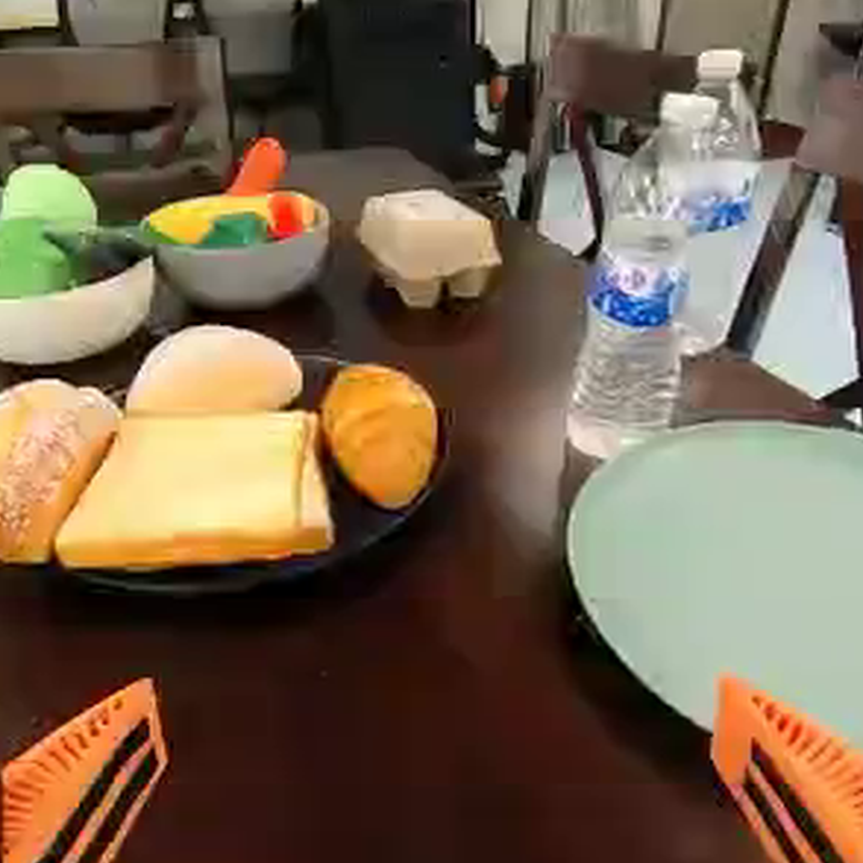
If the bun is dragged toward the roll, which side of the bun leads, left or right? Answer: left
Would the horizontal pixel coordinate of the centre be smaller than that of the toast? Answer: no
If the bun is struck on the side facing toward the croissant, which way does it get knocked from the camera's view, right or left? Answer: left
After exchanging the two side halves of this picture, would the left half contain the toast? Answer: no
